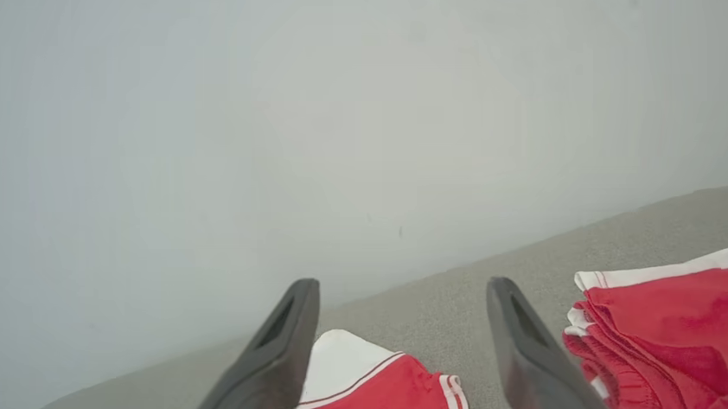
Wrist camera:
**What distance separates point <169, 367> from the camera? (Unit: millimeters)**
553 millimeters

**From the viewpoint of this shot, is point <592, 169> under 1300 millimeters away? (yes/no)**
yes

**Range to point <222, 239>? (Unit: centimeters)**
66.8 centimeters

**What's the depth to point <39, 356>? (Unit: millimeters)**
802 millimeters

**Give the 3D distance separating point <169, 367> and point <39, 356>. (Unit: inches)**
17.0 inches

